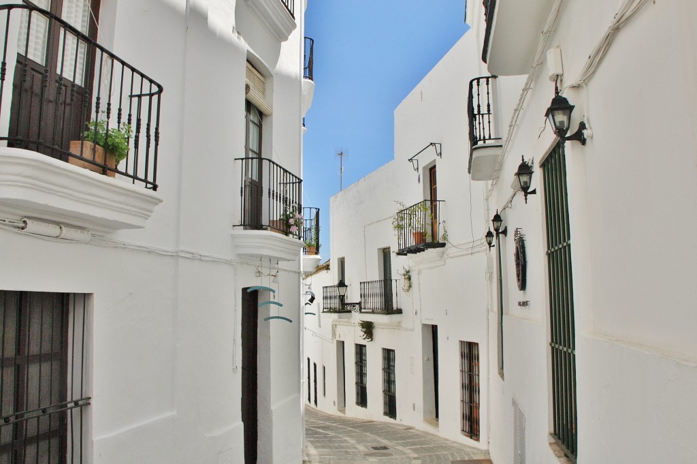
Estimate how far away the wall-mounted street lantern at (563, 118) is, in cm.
340.4
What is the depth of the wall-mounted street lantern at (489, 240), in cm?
883.6
